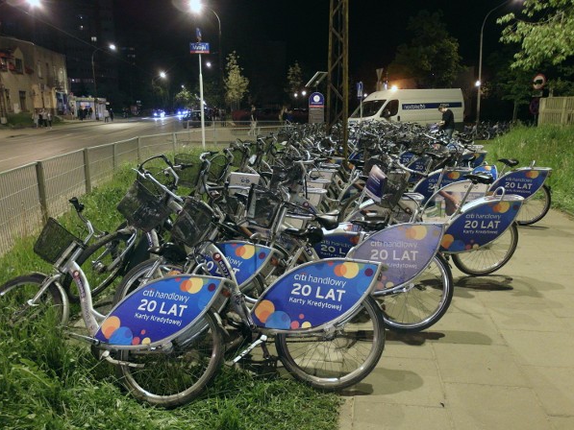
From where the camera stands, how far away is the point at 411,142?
9.69 meters

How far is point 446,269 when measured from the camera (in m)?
3.72

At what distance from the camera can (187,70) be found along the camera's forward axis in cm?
6419

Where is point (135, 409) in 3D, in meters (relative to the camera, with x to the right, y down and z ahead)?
(-0.83, 1.06, 2.56)

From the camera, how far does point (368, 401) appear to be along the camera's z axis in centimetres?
288

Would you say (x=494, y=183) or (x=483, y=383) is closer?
(x=483, y=383)

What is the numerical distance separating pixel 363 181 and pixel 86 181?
4.04 meters

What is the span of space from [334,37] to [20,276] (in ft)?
33.6

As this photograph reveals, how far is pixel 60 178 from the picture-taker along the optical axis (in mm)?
6125

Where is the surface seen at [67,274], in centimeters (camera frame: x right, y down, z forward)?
(-150, 41, 321)

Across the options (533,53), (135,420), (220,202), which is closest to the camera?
(135,420)

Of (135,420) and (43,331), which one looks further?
(43,331)

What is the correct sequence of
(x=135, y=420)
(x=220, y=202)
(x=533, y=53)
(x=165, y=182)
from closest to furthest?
(x=135, y=420) → (x=220, y=202) → (x=165, y=182) → (x=533, y=53)

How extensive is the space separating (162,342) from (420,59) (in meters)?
37.1

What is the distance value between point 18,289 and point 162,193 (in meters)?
1.40

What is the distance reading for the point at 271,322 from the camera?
291 centimetres

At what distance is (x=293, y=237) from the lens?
3.47 m

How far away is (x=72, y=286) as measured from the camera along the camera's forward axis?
3.72 meters

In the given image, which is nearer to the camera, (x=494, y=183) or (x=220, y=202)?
(x=220, y=202)

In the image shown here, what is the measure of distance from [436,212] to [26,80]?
159 feet

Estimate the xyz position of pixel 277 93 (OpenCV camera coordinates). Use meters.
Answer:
(-1.02, -12.85, 49.90)

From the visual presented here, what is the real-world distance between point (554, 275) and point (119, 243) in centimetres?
436

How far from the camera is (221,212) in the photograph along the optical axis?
13.2ft
